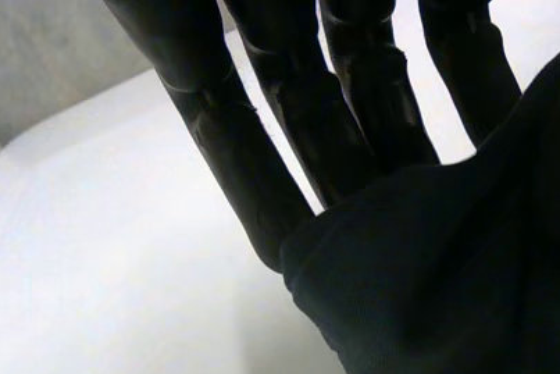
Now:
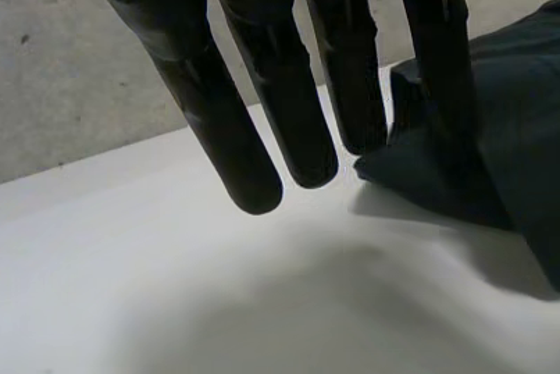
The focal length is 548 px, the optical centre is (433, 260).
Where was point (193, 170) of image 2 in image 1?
[404, 1]
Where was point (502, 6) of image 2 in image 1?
out of view
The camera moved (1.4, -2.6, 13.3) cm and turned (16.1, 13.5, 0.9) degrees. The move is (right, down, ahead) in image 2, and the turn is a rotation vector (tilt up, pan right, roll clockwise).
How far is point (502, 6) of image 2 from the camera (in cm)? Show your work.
In image 1: out of view, so can't triangulate
Depth ≈ 67.3 cm
